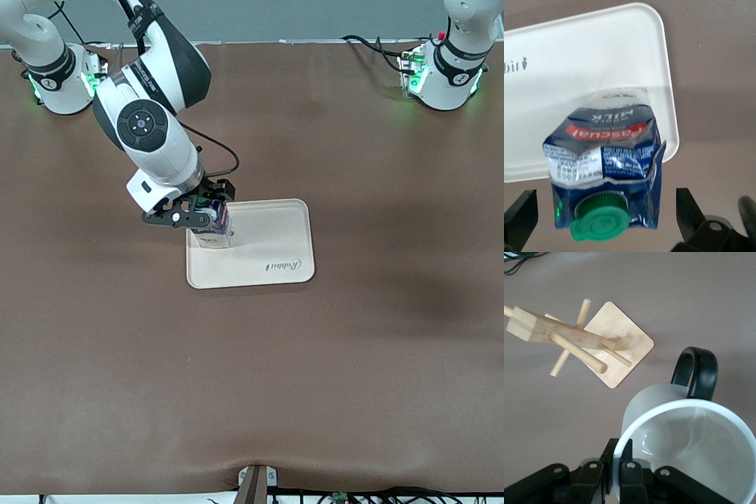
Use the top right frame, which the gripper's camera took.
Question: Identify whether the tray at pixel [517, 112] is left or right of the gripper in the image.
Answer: Left.

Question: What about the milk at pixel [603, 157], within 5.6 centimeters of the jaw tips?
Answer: Yes.

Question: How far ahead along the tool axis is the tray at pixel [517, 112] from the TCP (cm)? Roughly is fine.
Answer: About 19 centimeters.

